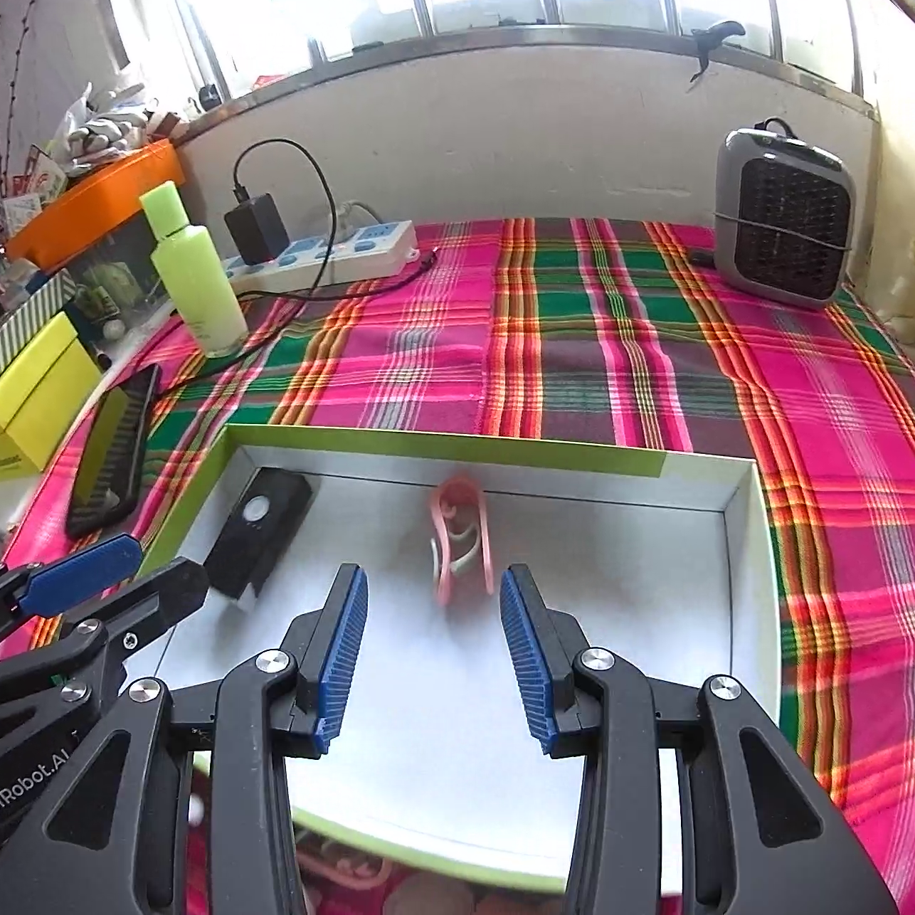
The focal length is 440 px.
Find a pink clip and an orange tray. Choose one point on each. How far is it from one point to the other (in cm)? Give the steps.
Pink clip: pixel (458, 508), depth ≈ 16.9 cm
Orange tray: pixel (106, 200), depth ≈ 32.4 cm
Gap across the image ≈ 49.4 cm
Depth gap = 32.4 − 16.9 = 15.5 cm
Total distance = √(gap across the image² + depth gap²) = √(49.4² + 15.5²) = 51.8 cm
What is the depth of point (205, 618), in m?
0.176
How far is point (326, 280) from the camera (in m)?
0.361
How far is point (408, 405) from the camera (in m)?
0.237
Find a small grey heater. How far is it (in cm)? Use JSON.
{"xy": [754, 242], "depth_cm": 21.6}
